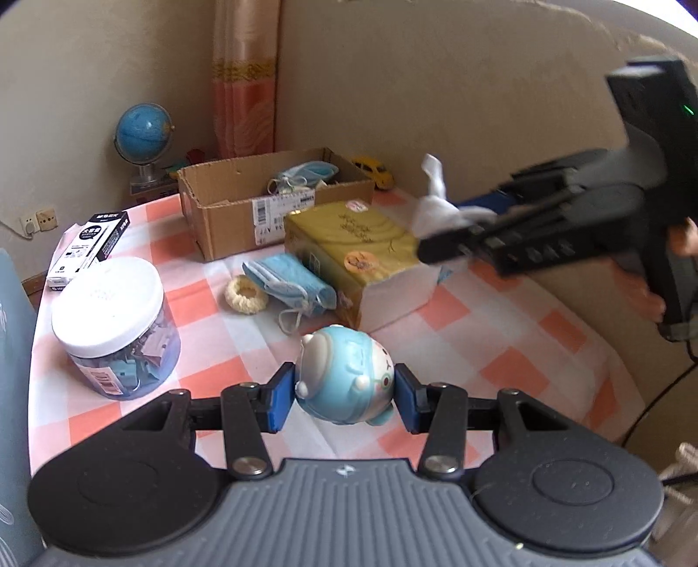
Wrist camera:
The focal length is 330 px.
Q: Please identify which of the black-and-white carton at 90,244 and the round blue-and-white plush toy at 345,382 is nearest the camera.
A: the round blue-and-white plush toy
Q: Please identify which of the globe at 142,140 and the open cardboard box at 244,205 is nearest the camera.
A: the open cardboard box
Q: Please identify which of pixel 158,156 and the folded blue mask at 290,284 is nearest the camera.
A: the folded blue mask at 290,284
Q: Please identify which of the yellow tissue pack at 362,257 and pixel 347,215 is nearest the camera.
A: the yellow tissue pack at 362,257
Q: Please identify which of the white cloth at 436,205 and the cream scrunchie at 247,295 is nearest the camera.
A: the white cloth
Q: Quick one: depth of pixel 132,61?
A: roughly 727 mm
